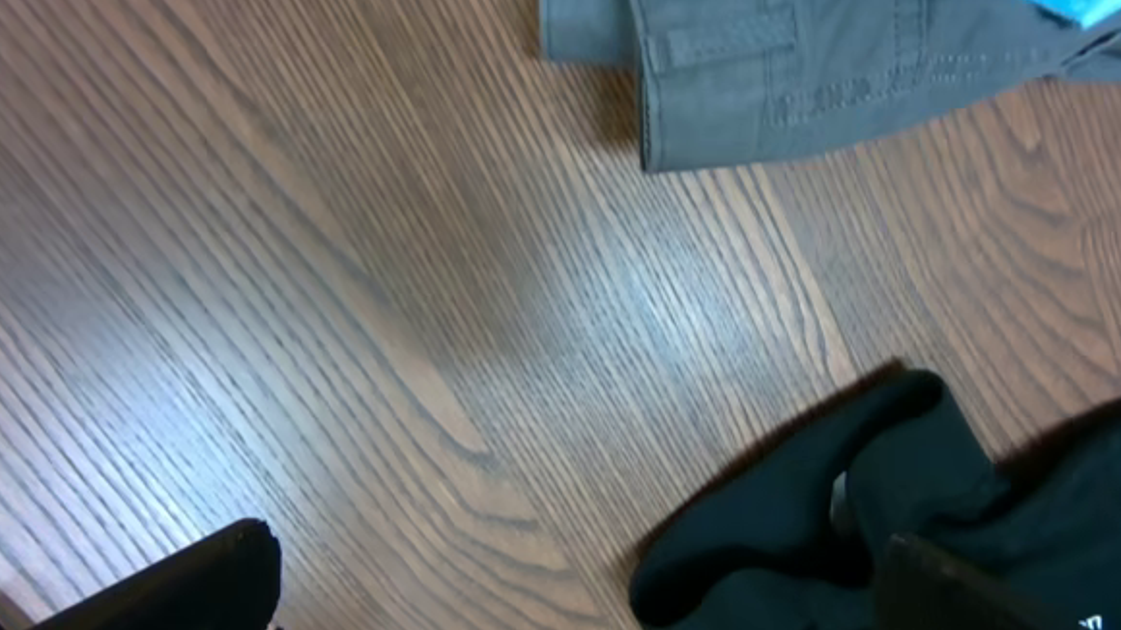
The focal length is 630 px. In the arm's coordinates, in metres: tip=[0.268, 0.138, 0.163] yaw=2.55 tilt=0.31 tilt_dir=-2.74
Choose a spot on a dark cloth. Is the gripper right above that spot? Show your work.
Dark cloth: pixel (752, 576)
Going straight down, the gripper lands at: (506, 335)
Gap right in the picture ≈ 0.107 m
Gap up in the picture ≈ -0.109 m
Picture right, in the arm's axes = (cos(yaw), sin(yaw)) = (cos(2.55), sin(2.55)) = (-0.830, 0.558)
Picture up, in the arm's axes = (-sin(yaw), cos(yaw)) = (-0.558, -0.830)
Move = gap right × picture right + gap up × picture up = 0.107 × (-0.830, 0.558) + (-0.109) × (-0.558, -0.830) = (-0.028, 0.150) m
Goal = tip + move = (0.268, 0.138) + (-0.028, 0.150) = (0.240, 0.288) m
Length of the move = √((-0.028)² + 0.150²) = 0.153 m
Lined up (within 0.02 m)? 0.153 ≥ 0.02, so no
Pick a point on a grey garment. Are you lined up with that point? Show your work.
Grey garment: pixel (791, 70)
Going straight down, the gripper lands at: (506, 335)
Gap right in the picture ≈ 0.084 m
Gap up in the picture ≈ 0.095 m
Picture right, in the arm's axes = (cos(yaw), sin(yaw)) = (cos(2.55), sin(2.55)) = (-0.830, 0.558)
Picture up, in the arm's axes = (-sin(yaw), cos(yaw)) = (-0.558, -0.830)
Move = gap right × picture right + gap up × picture up = 0.084 × (-0.830, 0.558) + 0.095 × (-0.558, -0.830) = (-0.123, -0.032) m
Goal = tip + move = (0.268, 0.138) + (-0.123, -0.032) = (0.145, 0.106) m
Length of the move = √((-0.123)² + (-0.032)²) = 0.127 m
Lined up (within 0.02 m)? 0.127 ≥ 0.02, so no
